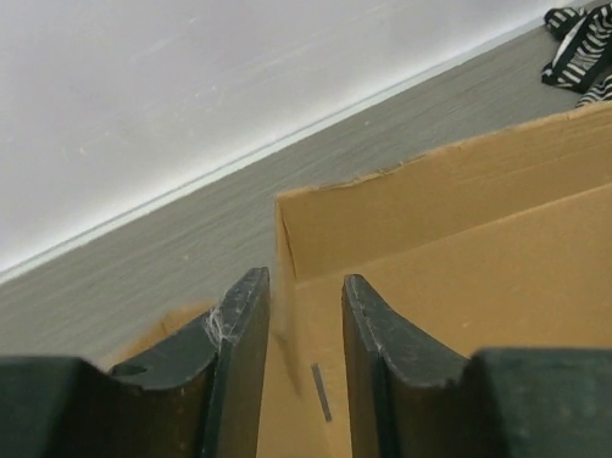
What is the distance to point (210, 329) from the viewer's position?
97 millimetres

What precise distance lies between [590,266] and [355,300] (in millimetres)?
200

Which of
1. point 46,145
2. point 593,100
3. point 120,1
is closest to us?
point 120,1

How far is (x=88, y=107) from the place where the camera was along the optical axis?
0.40m

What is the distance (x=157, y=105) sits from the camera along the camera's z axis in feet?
1.43

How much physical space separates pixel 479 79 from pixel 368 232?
431 millimetres

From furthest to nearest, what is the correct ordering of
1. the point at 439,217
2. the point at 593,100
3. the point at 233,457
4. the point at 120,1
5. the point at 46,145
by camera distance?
the point at 593,100
the point at 46,145
the point at 120,1
the point at 439,217
the point at 233,457

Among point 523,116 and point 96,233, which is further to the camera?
point 523,116

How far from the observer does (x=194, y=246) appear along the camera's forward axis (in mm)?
453

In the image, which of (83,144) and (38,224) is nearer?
(83,144)

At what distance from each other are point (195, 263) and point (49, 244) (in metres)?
0.15

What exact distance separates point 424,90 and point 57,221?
41.8 cm

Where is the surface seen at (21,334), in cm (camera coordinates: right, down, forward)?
(-24.9, 9.2, 41.6)

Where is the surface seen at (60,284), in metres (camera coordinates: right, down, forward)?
(-0.228, 0.051, 0.442)

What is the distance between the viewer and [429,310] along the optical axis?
0.796 feet

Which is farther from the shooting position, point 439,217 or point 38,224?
point 38,224

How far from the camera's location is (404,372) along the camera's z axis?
0.236 feet

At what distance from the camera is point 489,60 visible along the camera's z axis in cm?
57.0

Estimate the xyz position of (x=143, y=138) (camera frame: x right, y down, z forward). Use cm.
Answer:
(-15.5, -8.6, 45.1)

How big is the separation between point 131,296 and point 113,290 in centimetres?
1.9

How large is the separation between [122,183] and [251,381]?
1.344 ft

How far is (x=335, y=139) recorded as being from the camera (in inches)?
20.34

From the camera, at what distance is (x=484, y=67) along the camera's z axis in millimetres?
562
